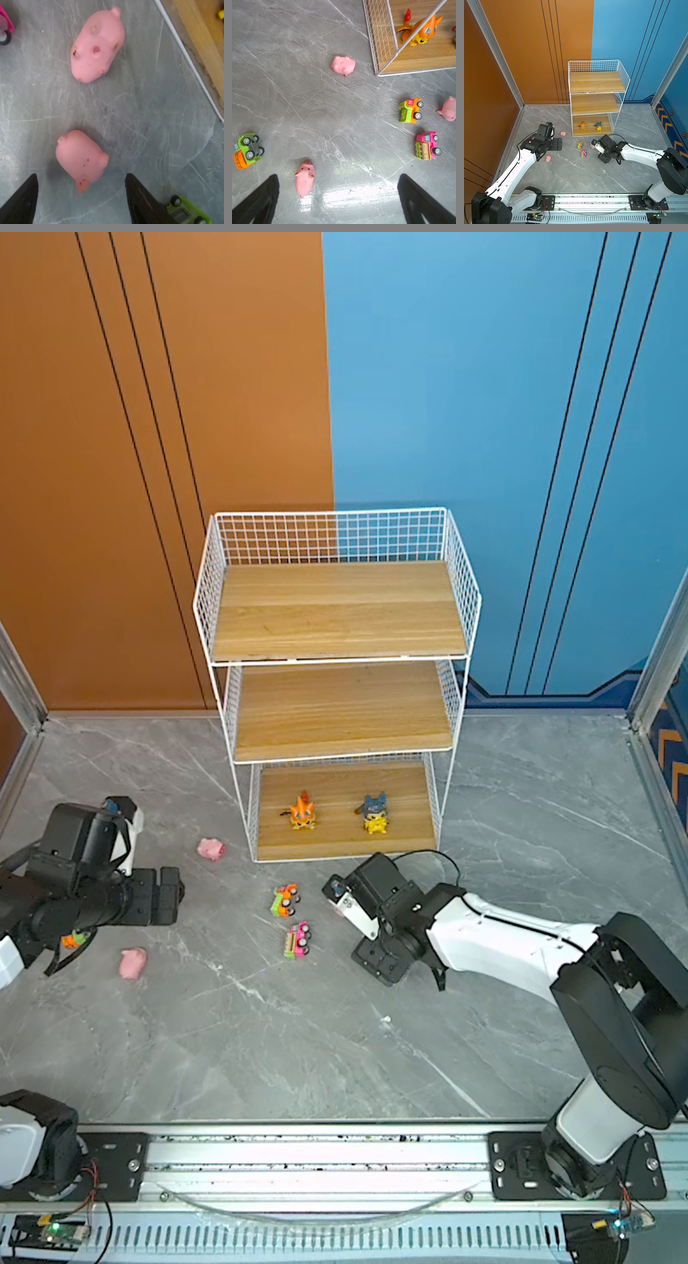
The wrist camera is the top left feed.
<question>What is the depth value of the point at 93,117? [cm]</question>
<answer>11.7</answer>
<question>What's the distance between the pink pig @ 81,159 and the point at 159,202? [cm]</question>
<answer>12.2</answer>
<question>distance from the point at 38,35 to the point at 164,25? [cm]</question>
<answer>12.4</answer>
